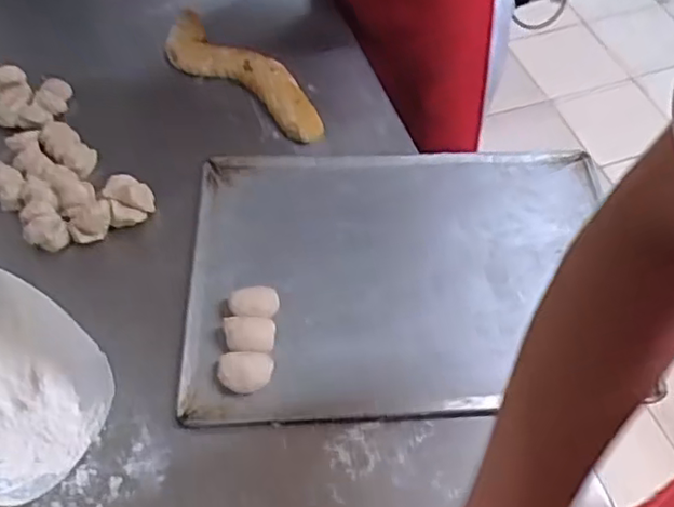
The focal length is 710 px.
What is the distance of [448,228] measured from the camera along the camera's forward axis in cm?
76.9

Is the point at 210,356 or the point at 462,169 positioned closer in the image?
the point at 210,356

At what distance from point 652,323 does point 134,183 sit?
22.95 inches

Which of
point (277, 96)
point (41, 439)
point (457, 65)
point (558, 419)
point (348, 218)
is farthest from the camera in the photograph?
point (457, 65)

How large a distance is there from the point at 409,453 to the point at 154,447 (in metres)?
0.229

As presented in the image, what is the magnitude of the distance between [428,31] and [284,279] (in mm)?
480

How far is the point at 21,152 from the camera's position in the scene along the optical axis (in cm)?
86.0

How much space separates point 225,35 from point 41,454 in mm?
829

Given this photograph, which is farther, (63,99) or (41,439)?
(63,99)

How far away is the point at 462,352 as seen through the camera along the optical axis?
0.687 metres

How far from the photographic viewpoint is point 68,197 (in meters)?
0.811

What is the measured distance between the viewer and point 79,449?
2.112 feet

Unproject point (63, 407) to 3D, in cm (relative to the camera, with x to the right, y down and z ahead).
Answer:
(-24.9, 14.0, 65.6)

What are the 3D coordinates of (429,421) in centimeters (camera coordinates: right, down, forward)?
(8.5, 15.4, 64.6)

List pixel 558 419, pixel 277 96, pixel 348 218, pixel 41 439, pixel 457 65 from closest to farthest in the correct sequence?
pixel 558 419 → pixel 41 439 → pixel 348 218 → pixel 277 96 → pixel 457 65

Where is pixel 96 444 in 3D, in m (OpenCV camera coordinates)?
(-0.217, 0.174, 0.651)

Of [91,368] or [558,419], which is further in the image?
[91,368]

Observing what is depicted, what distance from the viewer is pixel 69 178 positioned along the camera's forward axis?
82.1 cm

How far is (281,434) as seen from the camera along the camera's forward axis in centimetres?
64.3

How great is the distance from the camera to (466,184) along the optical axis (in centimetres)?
80.2

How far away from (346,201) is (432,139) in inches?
18.04

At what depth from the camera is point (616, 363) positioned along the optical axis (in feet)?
1.342

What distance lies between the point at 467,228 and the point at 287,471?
322 millimetres
